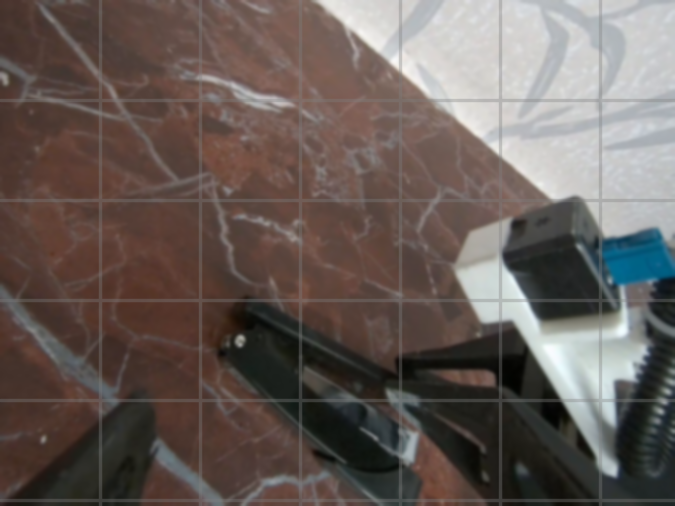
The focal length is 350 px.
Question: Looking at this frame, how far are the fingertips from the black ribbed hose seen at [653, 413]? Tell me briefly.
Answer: My estimate: 11.7 cm.

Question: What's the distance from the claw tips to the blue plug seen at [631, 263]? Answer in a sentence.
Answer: The gap is 10.9 cm.

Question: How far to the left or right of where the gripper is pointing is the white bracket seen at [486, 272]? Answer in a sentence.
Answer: My estimate is 6.2 cm to the right.

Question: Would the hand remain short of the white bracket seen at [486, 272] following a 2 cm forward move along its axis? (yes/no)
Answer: yes

